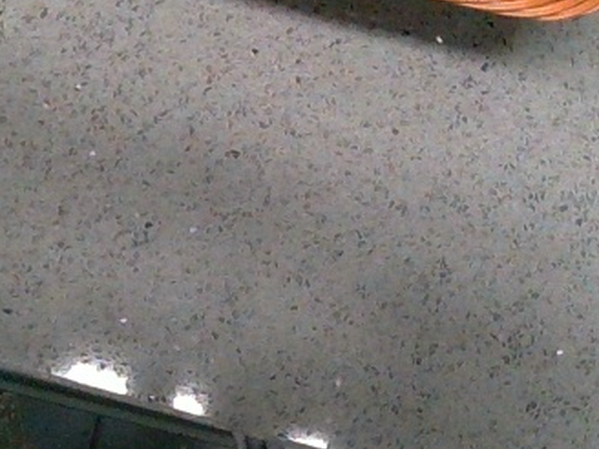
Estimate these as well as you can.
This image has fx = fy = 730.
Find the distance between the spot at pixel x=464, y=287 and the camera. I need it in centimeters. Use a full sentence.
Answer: The spot at pixel x=464, y=287 lies at roughly 27.6 cm from the camera.
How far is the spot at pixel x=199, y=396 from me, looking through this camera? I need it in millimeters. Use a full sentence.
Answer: In camera coordinates, the spot at pixel x=199, y=396 has a depth of 258 mm.
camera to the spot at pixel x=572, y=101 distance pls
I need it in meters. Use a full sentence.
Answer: Seen from the camera, the spot at pixel x=572, y=101 lies at a depth of 0.292 m.
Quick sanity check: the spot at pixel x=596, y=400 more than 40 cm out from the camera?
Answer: No.
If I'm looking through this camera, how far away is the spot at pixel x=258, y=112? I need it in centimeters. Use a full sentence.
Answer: Seen from the camera, the spot at pixel x=258, y=112 lies at a depth of 27.7 cm.
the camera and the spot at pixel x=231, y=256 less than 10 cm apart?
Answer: No.
